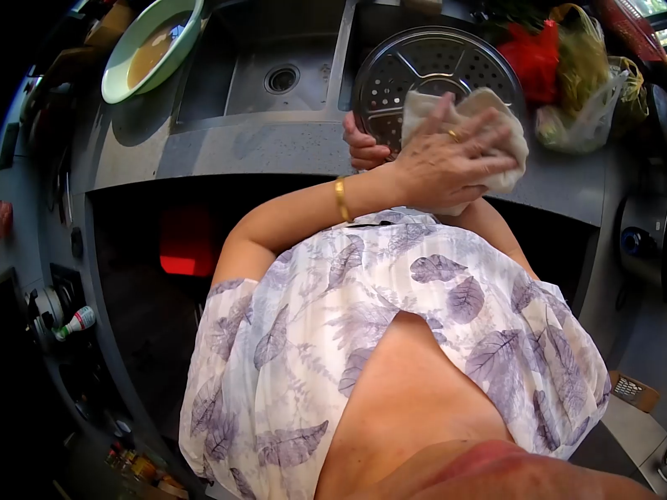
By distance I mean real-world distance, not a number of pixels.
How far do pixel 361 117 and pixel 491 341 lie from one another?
286mm

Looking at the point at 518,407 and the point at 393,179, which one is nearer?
the point at 518,407

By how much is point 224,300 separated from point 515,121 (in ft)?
1.221

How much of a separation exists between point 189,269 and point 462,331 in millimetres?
994

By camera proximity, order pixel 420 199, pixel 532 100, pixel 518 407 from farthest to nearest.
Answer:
pixel 532 100 > pixel 420 199 > pixel 518 407

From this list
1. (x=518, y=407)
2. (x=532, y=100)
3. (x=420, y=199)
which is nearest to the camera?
(x=518, y=407)

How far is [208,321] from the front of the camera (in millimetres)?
218

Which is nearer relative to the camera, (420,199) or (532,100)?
(420,199)

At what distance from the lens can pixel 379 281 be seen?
0.216m

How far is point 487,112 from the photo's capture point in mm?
221

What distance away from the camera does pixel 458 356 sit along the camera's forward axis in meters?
0.154

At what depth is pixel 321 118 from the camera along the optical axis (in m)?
0.452

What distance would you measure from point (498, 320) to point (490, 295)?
1.10 inches

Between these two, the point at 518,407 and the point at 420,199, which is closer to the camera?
the point at 518,407

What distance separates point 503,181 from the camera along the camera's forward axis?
242mm

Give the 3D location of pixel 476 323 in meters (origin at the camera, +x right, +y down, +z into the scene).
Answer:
(0.108, 0.056, 0.168)

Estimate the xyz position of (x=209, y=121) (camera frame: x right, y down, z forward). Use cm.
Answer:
(-29.8, -30.0, 49.9)

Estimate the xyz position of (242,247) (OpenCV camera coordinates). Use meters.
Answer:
(-0.106, -0.004, 0.288)

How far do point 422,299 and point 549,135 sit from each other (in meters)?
0.482

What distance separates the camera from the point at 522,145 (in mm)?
220

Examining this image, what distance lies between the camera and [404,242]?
25.6cm

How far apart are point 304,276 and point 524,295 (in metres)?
0.205

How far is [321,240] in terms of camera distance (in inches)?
10.45
